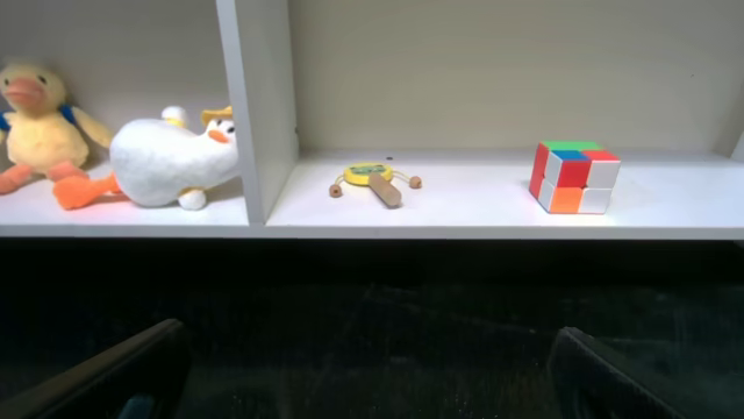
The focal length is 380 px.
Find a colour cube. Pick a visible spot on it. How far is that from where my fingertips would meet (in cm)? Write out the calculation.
Where the fingertips would meet: at (371, 330), depth: about 9.9 cm
Colour cube: at (574, 170), depth: about 31.7 cm
Forward = object depth - fingertip depth = 31.7 - 9.9 = 21.8 cm
Right of the fingertips: about 17.1 cm
Down from the fingertips: about -6.6 cm
Total distance = sqrt(forward^2 + right^2 + down^2) = sqrt(21.8^2 + 17.1^2 + (-6.6)^2) = 28.5 cm
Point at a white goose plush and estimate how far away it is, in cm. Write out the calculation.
Pixel: (171, 163)
Edges: (145, 120), (145, 206)
Span in the image = 206 - 120 = 86 px
Real span: about 7.5 cm
Distance from the camera = focal length * real span / span in the image = 380 * 7.5 / 86 = 33.1 cm
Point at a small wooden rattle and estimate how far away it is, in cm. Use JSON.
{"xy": [370, 175], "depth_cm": 38.9}
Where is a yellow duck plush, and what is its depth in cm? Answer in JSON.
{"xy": [48, 147], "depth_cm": 38.5}
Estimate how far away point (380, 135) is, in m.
0.48
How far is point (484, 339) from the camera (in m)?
0.32
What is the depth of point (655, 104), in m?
0.46
